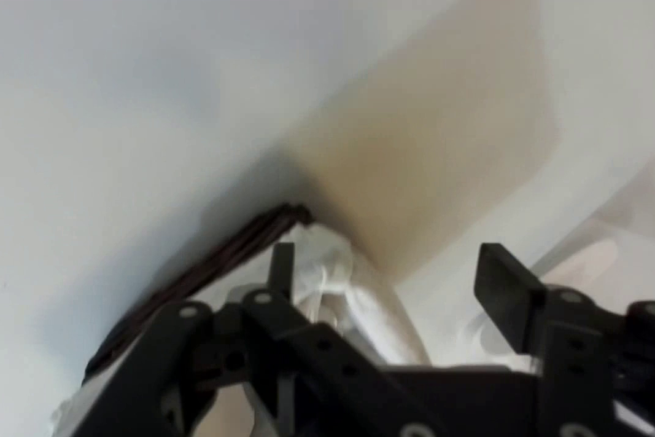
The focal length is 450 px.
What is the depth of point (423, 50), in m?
0.258
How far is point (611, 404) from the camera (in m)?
0.077
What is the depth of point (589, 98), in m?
0.313
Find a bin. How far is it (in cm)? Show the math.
Location: (201, 270)
Edges: (97, 351), (302, 205)
Span in the image = sqrt((302 - 97)^2 + (351 - 205)^2) = 252 px
Actual span ≈ 15.2 cm
Distance = focal length * actual span / span in the image = 450 * 15.2 / 252 = 27.1 cm
